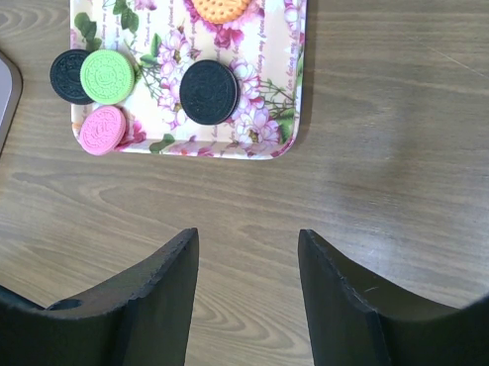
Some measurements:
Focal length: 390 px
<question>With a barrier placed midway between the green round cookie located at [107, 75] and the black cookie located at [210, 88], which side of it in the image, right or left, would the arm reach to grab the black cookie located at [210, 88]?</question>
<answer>right</answer>
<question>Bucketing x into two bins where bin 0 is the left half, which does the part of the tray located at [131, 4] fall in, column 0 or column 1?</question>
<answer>column 0</answer>
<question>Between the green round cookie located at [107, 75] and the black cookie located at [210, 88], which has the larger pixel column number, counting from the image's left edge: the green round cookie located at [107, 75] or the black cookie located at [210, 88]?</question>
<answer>the black cookie</answer>
